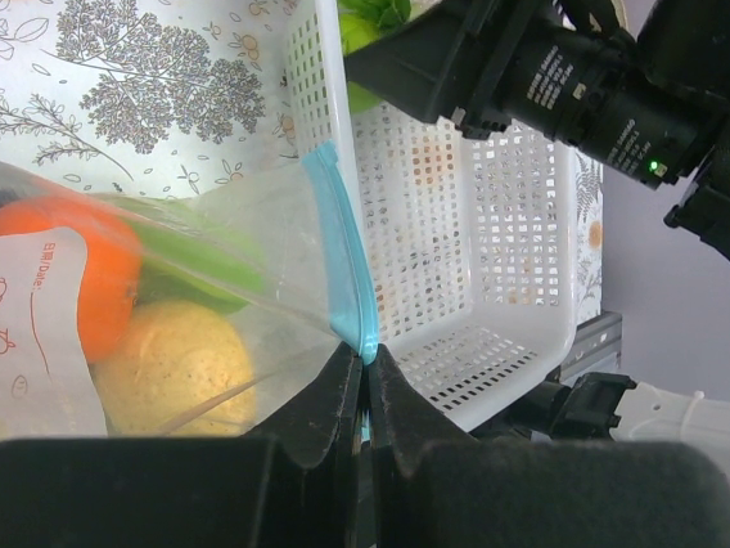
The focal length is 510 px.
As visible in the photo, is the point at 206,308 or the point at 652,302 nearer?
the point at 206,308

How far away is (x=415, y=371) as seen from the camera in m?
0.450

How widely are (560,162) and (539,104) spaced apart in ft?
0.614

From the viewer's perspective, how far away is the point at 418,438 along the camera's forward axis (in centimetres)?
7.7

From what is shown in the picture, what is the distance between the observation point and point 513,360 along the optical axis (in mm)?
467

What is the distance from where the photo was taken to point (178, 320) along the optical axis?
0.784ft

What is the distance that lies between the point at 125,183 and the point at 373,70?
0.552 feet

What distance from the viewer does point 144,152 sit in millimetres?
319

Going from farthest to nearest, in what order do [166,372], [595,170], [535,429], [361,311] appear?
1. [595,170]
2. [535,429]
3. [166,372]
4. [361,311]

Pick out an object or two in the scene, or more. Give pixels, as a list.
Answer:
- zip-top bag (239, 243)
- zipper (345, 266)

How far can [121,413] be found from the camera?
0.720 feet

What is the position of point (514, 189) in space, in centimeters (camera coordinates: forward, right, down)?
(48.5, 14.4, -8.0)

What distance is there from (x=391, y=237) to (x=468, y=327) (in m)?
0.141

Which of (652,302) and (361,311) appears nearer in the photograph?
(361,311)

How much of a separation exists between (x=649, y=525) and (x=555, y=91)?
0.933 ft

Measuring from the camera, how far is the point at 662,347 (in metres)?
0.754

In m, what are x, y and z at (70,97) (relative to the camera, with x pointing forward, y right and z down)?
(0.291, -0.169, -0.101)

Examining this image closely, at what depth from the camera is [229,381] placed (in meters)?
0.238
